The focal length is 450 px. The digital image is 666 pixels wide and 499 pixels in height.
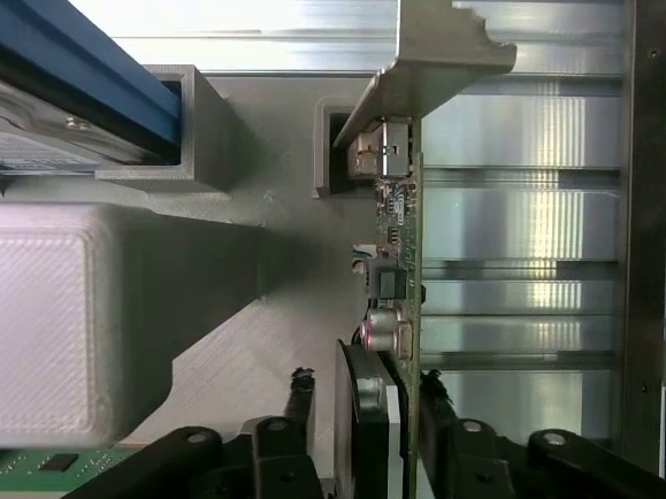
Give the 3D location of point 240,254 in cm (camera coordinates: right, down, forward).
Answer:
(-3.0, 0.2, 15.0)

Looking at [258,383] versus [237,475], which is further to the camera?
[258,383]

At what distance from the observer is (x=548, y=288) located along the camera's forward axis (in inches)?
7.60

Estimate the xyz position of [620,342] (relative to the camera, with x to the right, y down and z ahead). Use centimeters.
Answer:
(11.9, 3.8, 18.2)

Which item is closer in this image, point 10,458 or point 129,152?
point 129,152

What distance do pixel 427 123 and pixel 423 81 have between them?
0.394 feet

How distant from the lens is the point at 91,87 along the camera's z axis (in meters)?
0.10

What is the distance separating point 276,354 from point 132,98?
115 mm

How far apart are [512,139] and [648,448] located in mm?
139

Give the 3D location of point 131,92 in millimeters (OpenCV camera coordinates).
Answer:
(-53, -41, 120)

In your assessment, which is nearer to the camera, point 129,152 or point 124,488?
point 124,488

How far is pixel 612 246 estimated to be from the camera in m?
0.19

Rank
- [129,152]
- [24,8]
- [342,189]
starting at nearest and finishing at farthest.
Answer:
[24,8] → [129,152] → [342,189]

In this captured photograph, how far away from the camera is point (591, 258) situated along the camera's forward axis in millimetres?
192

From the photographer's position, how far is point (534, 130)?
0.19m

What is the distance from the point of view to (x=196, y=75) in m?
0.15

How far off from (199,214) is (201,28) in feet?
0.26

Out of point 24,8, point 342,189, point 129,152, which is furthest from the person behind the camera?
point 342,189

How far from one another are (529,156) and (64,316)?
18.8 centimetres

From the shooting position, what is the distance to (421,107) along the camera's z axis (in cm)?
9.8

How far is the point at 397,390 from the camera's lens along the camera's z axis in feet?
0.39

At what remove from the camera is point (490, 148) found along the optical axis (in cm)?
19.2

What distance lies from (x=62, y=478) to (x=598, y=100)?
264 millimetres
